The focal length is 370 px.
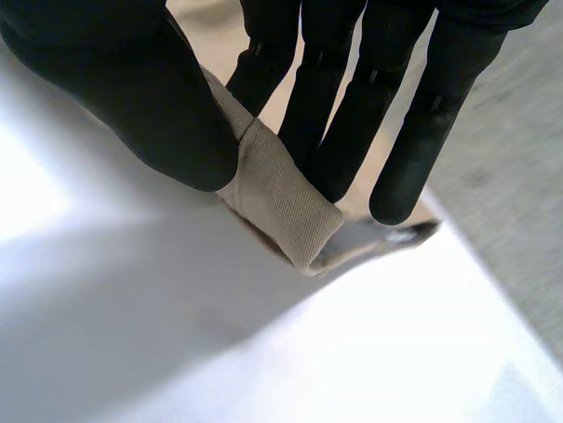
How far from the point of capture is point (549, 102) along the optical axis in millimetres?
506

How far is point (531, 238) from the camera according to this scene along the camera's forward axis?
0.537m

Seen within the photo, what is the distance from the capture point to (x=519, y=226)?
544 mm

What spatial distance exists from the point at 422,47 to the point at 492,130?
0.175 m

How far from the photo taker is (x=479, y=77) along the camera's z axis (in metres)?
0.552

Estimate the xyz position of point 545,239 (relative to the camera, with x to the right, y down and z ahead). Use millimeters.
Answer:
(381, 41, 528)

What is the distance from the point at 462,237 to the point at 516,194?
3.94 inches

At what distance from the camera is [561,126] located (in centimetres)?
50.1

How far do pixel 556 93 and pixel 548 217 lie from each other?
0.171 meters

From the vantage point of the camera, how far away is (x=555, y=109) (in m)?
0.503

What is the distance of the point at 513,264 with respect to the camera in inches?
21.86

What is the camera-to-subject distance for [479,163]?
0.565 meters

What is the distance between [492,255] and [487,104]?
231mm

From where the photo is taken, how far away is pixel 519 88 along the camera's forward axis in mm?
523

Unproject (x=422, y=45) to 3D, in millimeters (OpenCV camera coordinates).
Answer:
(229, -269, 593)

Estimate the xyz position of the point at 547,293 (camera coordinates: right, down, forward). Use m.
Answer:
(0.389, 0.120, 0.534)

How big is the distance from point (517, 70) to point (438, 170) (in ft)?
0.573
